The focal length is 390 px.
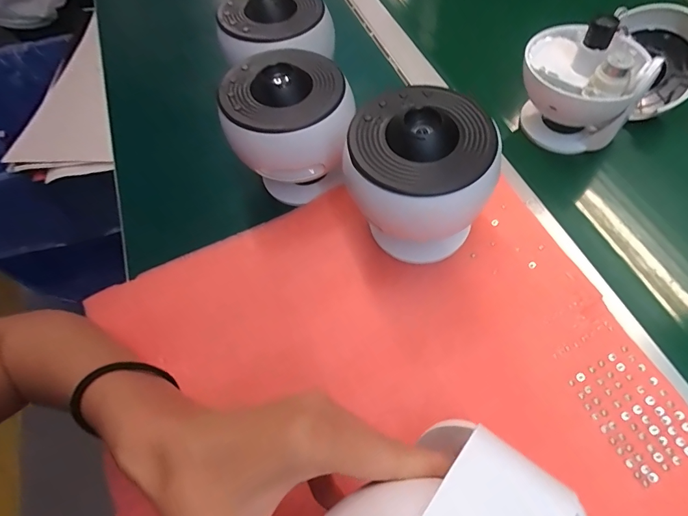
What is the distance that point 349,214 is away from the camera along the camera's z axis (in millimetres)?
376

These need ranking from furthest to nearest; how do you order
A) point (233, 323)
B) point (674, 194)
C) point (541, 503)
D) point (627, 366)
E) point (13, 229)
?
point (13, 229)
point (674, 194)
point (233, 323)
point (627, 366)
point (541, 503)

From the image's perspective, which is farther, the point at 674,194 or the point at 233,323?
the point at 674,194

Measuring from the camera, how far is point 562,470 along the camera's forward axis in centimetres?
24.9

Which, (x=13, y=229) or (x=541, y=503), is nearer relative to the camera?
(x=541, y=503)

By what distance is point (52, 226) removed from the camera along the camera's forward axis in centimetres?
77.0

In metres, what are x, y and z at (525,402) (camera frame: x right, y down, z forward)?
(0.133, 0.105, 0.274)

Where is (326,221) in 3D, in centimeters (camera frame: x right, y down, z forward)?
(-1.5, -3.4, 37.7)

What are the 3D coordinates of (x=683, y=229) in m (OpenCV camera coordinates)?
(0.514, -0.043, 0.543)

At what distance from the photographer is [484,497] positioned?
0.481ft

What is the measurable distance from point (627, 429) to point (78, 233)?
2.899 ft

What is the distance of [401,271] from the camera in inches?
13.63

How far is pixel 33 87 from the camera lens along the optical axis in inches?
36.72

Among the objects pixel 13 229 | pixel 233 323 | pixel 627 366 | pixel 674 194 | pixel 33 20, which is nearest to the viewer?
pixel 627 366

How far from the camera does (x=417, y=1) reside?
1.396m

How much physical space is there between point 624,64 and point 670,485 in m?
0.330

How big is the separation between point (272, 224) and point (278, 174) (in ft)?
0.169

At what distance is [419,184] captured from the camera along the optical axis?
255 millimetres

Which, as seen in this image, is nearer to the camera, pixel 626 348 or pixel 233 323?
pixel 626 348

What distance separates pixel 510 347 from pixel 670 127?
43.1cm

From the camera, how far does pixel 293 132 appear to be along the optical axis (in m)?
0.315

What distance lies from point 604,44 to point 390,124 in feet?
0.766

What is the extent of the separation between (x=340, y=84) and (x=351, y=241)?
0.133 meters
